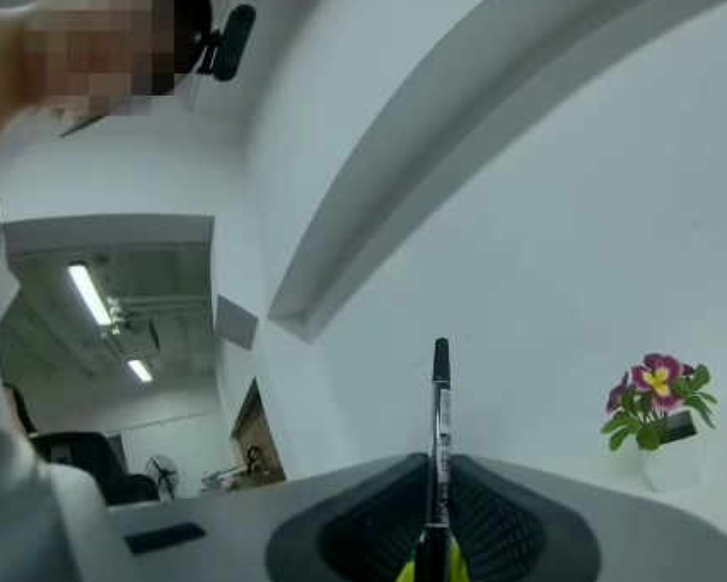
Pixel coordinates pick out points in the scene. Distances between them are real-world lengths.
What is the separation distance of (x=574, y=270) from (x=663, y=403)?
0.26 meters

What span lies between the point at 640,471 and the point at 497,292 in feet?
1.23

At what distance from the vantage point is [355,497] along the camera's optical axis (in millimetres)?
65

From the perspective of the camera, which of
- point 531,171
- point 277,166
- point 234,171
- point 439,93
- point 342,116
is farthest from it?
point 234,171

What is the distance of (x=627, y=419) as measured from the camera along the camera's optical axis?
15.2 cm

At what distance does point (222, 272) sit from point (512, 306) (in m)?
1.18

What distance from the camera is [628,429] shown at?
144 millimetres

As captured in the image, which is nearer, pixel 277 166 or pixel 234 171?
pixel 277 166

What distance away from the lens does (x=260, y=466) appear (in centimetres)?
273.4

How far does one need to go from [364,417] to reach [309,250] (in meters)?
0.57

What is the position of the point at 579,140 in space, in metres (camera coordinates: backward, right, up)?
(-0.306, 0.333, 0.269)

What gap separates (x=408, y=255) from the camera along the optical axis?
24.91 inches

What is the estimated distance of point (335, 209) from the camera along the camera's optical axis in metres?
0.70

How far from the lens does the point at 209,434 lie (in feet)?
13.52

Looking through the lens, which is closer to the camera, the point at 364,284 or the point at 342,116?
the point at 342,116

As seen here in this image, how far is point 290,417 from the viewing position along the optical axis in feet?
3.13

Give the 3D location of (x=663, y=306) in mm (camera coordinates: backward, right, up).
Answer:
(-204, 406, -5)

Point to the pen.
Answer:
[439, 446]
